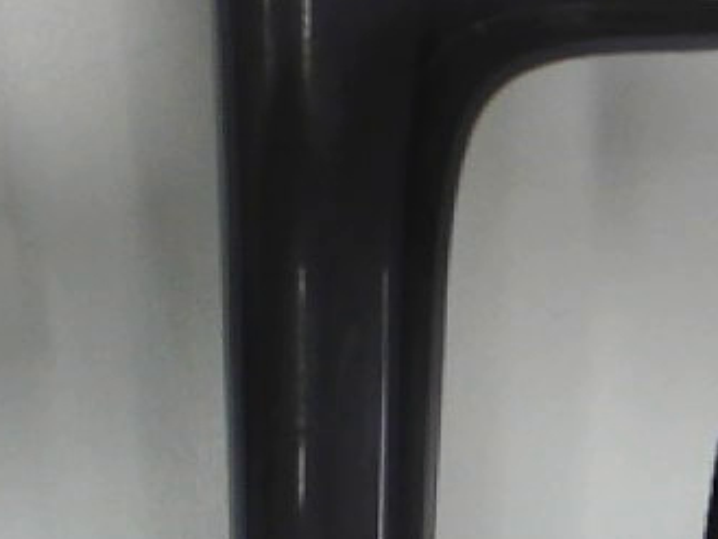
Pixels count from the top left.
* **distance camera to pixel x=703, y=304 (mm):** 175
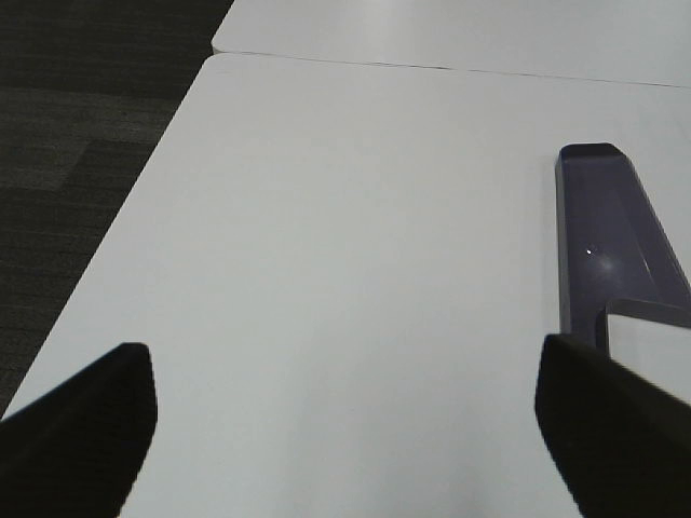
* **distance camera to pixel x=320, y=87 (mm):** 649
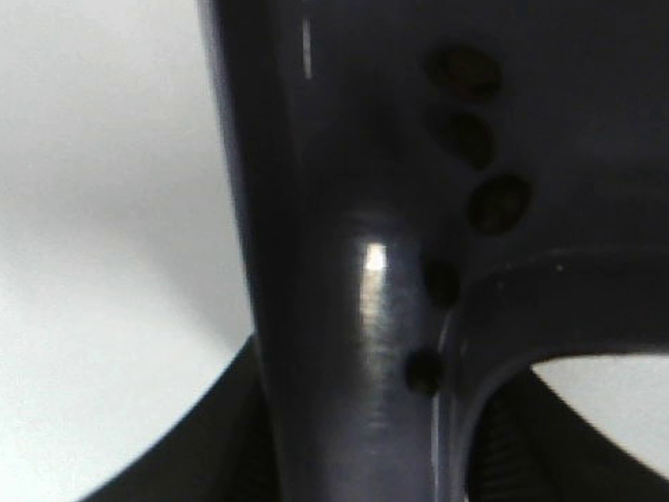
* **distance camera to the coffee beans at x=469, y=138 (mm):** 111
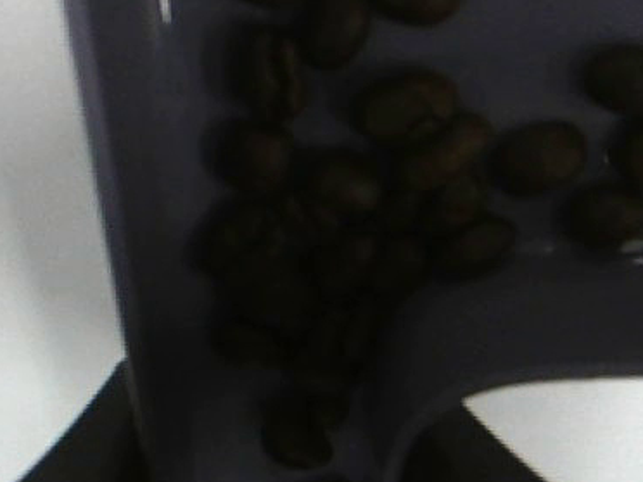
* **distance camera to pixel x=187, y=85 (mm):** 116
